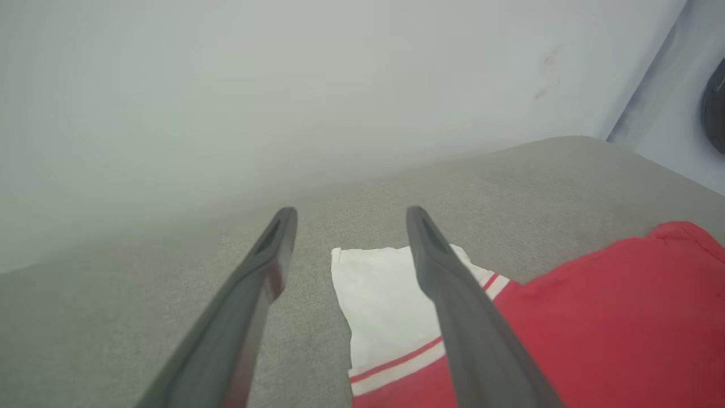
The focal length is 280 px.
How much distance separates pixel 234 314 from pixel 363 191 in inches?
13.24

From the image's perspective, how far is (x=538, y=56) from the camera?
0.657 metres

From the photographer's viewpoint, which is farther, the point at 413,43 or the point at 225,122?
the point at 413,43

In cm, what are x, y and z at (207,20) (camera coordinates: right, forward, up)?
(-21.5, 37.6, 23.8)

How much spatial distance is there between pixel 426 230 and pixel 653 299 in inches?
12.65

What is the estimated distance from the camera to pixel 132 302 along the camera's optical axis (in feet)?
0.824

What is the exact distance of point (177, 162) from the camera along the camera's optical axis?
0.462 meters

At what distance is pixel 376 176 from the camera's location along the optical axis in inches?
25.48

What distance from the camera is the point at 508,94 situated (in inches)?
26.95

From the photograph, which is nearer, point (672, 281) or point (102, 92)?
point (672, 281)

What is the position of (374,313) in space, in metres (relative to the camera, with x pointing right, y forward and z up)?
(0.010, 0.241, -0.105)

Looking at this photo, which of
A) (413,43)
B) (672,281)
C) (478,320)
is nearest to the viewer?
(478,320)

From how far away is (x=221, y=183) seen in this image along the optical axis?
1.680 feet

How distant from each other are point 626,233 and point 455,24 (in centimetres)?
44.7

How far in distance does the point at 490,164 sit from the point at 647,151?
883mm

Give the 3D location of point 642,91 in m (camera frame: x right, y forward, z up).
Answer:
(0.967, 0.916, 0.347)

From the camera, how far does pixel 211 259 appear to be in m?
0.296

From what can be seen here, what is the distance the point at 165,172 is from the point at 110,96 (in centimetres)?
13.4

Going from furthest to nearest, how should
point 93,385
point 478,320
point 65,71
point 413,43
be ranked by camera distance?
point 413,43 → point 65,71 → point 93,385 → point 478,320

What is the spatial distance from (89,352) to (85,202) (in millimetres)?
347

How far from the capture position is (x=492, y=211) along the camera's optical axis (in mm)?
357

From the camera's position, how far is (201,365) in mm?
54

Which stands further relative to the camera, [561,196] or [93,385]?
[561,196]
